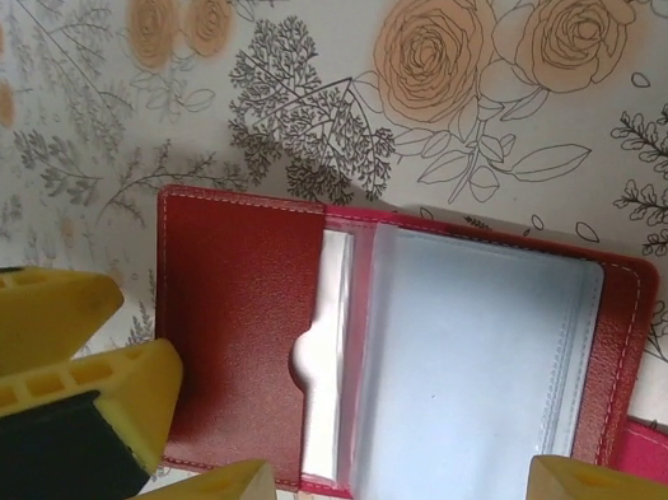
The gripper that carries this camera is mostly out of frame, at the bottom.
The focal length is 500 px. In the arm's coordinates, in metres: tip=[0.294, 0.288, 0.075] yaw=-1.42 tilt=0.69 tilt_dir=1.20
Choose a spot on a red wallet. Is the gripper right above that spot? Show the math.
Red wallet: pixel (237, 253)
Going straight down, the gripper lands at: (513, 400)
Offset right in the picture ~ -0.089 m
Offset up in the picture ~ 0.041 m
Picture right, in the arm's axes = (cos(yaw), sin(yaw)) = (cos(-1.42), sin(-1.42)) = (0.150, -0.989)
Picture up, in the arm's axes = (-sin(yaw), cos(yaw)) = (0.989, 0.150)
Move = offset right * picture right + offset up * picture up = -0.089 * (0.150, -0.989) + 0.041 * (0.989, 0.150) = (0.027, 0.094) m
Goal = tip + move = (0.294, 0.288) + (0.027, 0.094) = (0.321, 0.382) m
Distance to move = sqrt(0.027**2 + 0.094**2) = 0.098 m
Lined up (within 0.02 m)? 0.098 >= 0.02, so no
